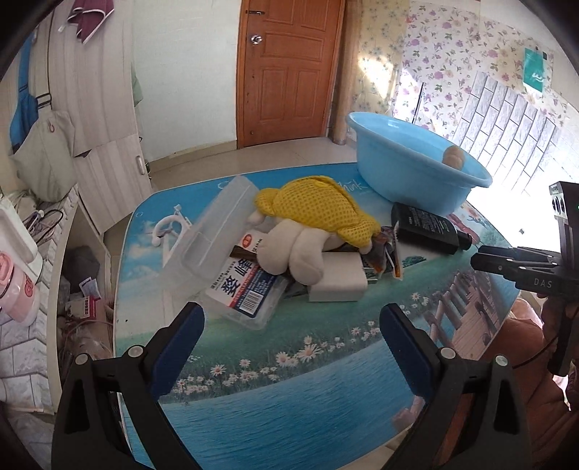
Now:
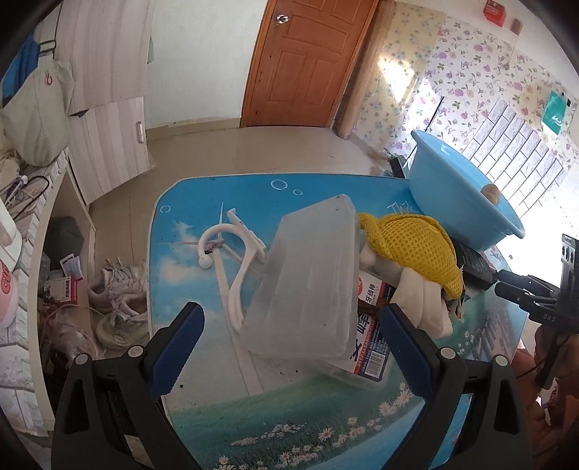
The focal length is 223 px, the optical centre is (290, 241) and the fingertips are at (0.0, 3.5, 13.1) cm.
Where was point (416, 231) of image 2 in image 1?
[296, 188]
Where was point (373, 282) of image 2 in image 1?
[262, 237]
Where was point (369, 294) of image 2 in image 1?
[256, 246]
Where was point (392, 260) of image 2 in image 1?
[275, 215]
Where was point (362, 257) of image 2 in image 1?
[249, 218]
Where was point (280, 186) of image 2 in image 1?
[224, 185]
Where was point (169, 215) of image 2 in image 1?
[141, 217]
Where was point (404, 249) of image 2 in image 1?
[281, 204]
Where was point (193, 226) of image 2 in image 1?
[155, 222]
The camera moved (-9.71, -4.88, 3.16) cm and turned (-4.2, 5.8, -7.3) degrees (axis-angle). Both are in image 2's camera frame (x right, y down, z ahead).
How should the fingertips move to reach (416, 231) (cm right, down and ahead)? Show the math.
Same point in image 1: (296, 188)
Lens distortion: too large to triangulate
Estimated depth ≈ 14.3 cm
Right of the camera ≈ 9.1 cm
Down from the camera ≈ -0.7 cm
From the fingertips = (right, down, depth) − fingertips = (9.1, -0.7, 14.3) − (0.0, 3.5, 13.1) = (9.1, -4.2, 1.2) cm
Would closing now pinch that exact spot? no
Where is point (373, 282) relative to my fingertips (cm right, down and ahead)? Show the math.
Same point in image 1: (262, 237)
Lens distortion: small
Corrected for the turn = (262, 237) rotated by (4.2, -5.8, 7.3) degrees = (240, 215)
Disparity in x = 240 − 373 = -133 px
Pixels from centre = 240 − 290 = -50 px
Depth = (focal length × move right − pixels from centre × move ahead) / disparity = (223 × (-9.71) − (-50) × 3.16) / (-133) = (-2165.33 − (-158)) / (-133) = -2007.33 / (-133) = 15.1 cm
Right of the camera ≈ 5.9 cm
Down from the camera ≈ 2.9 cm
From the fingertips = (right, down, depth) − fingertips = (5.9, 2.9, 15.1) − (0.0, 3.5, 13.1) = (5.9, -0.6, 2.0) cm
Would closing now pinch that exact spot? no
